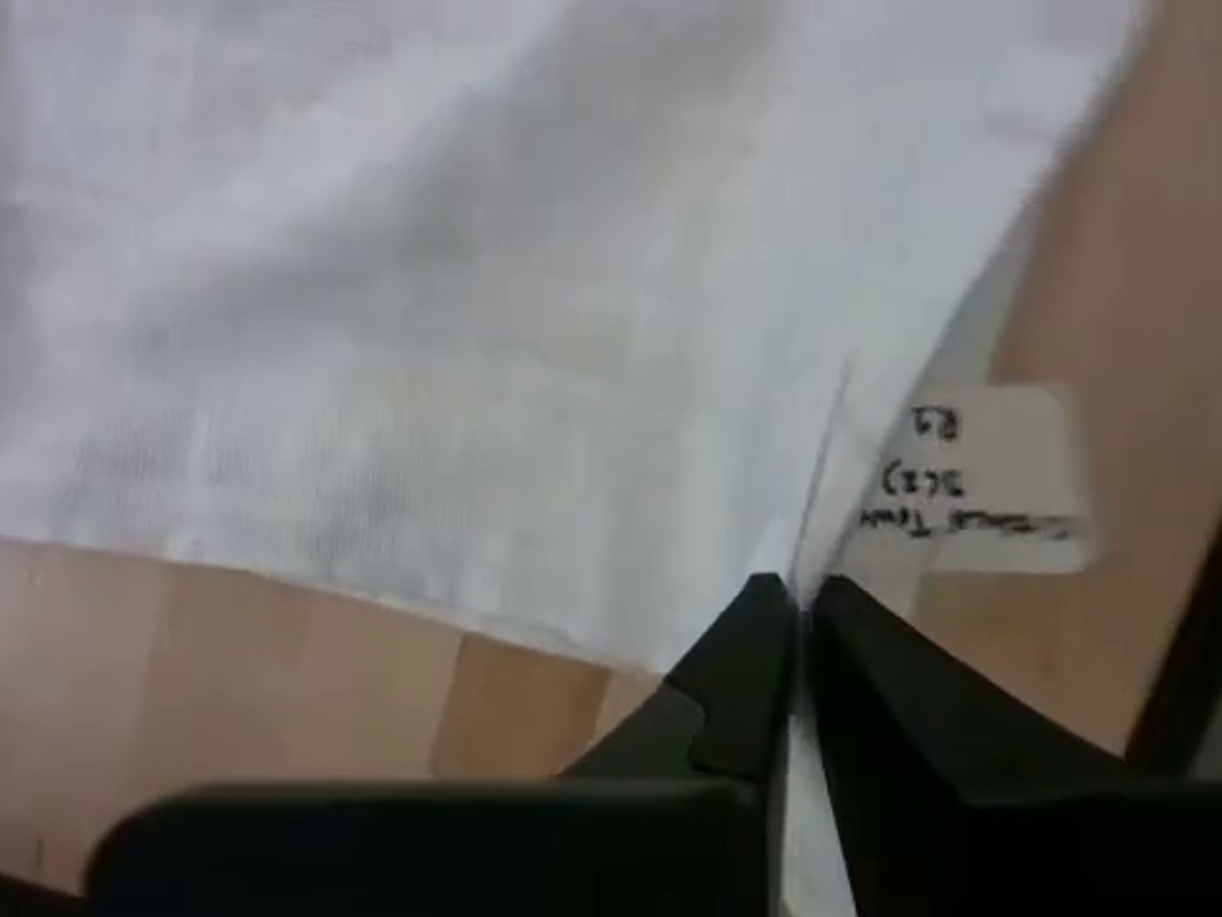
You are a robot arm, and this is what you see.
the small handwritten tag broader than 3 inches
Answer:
no
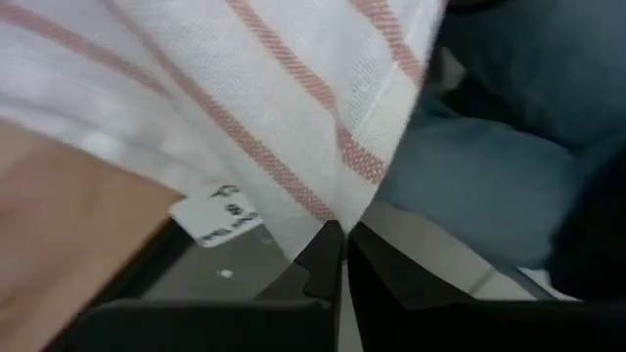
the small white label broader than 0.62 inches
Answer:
yes
